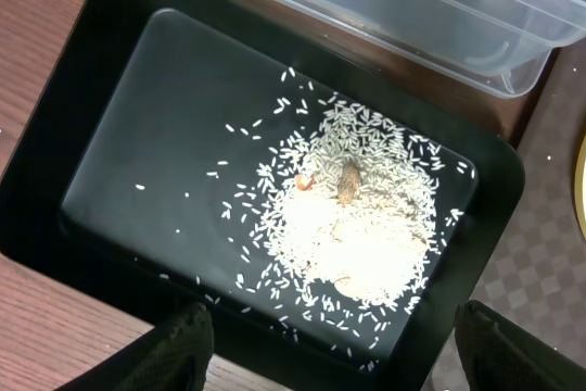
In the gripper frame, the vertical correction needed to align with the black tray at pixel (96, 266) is 2.8 in down.
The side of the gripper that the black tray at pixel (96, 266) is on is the left.
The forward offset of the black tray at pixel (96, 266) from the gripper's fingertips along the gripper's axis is 4.5 in.
